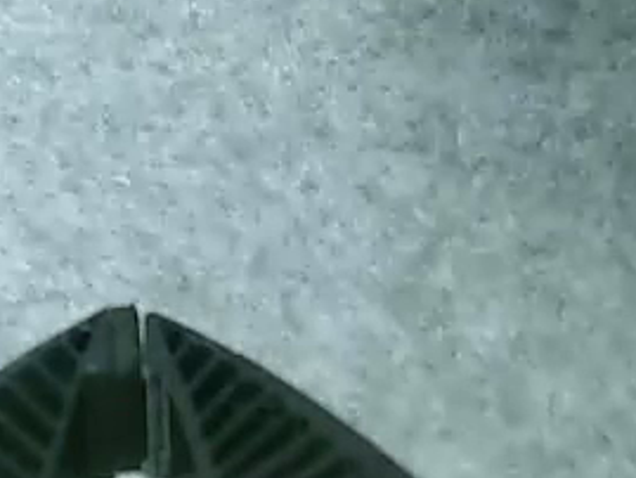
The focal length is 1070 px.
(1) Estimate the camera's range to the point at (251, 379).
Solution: I'd estimate 11.8cm.
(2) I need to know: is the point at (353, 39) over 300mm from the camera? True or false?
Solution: False
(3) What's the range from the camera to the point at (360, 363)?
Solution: Close to 23.1cm.
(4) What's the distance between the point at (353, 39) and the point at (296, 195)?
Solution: About 3.4cm apart.
